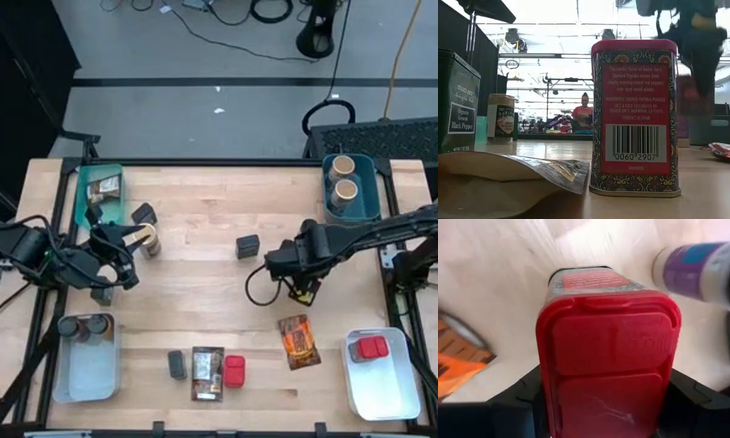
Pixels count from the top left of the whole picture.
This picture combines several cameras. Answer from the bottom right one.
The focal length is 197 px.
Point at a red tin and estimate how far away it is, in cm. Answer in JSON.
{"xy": [607, 365], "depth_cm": 6.6}
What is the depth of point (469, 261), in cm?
16.7
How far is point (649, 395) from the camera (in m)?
0.07
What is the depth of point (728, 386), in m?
0.29
